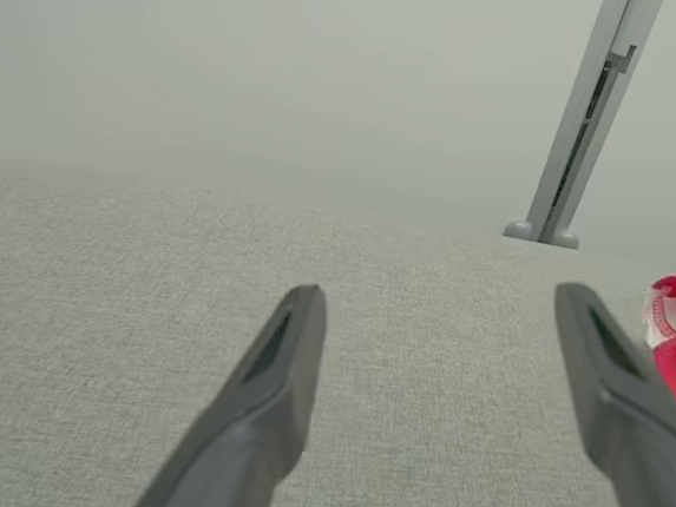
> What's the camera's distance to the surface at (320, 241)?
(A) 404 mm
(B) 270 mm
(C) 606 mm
A
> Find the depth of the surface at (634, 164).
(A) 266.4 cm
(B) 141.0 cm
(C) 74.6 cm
C
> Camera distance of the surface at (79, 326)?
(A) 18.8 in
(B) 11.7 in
B
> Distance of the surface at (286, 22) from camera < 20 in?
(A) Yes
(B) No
B
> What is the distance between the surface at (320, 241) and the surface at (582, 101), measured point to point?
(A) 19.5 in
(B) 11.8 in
A
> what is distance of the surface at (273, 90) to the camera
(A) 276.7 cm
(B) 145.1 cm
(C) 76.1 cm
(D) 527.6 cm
C
